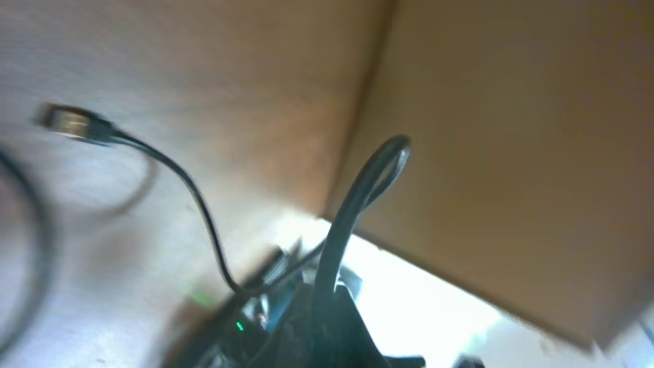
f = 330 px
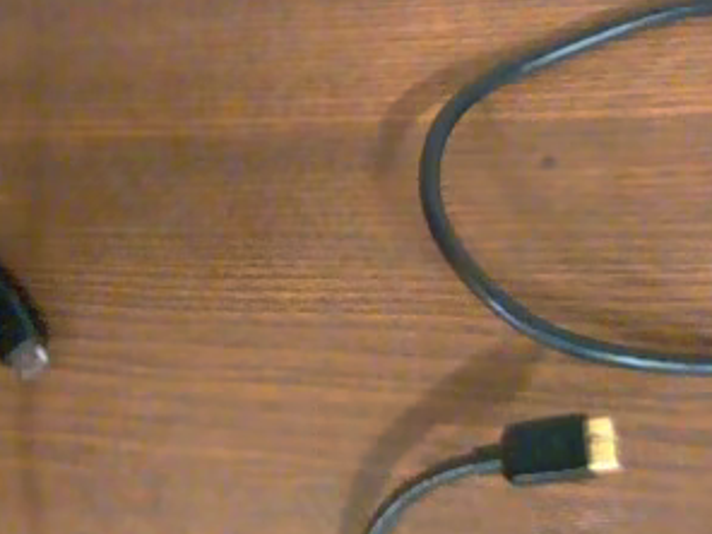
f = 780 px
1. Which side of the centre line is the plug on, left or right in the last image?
right
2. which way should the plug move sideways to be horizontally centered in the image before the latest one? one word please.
right
